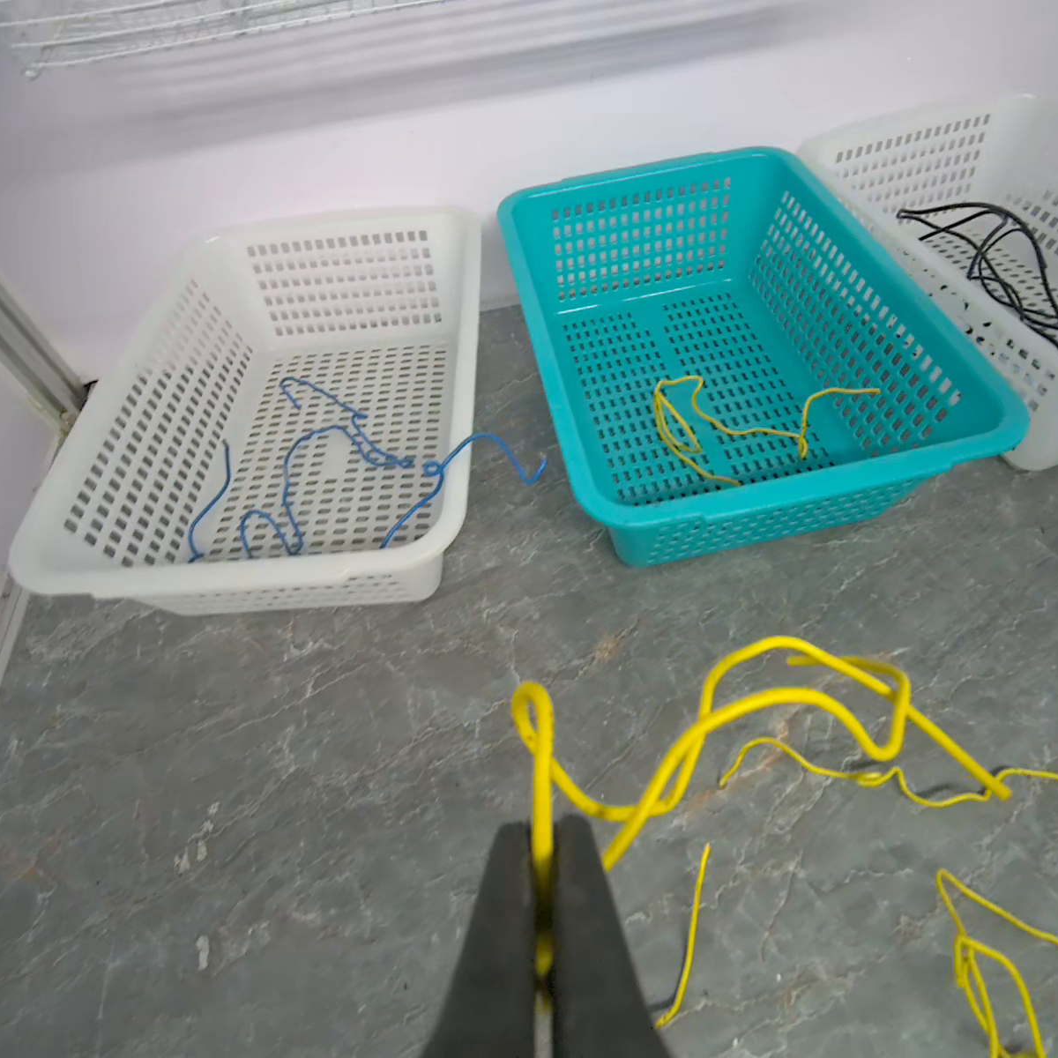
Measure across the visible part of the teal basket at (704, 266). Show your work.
Actual size ≈ 26.0 cm
Edge pixels: (546, 394), (925, 295)
Size in pixels = √((925 - 546)² + (394 - 295)²) = 392 px
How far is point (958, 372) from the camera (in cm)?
36.6
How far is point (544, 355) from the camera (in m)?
0.39
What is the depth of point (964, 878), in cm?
30.5
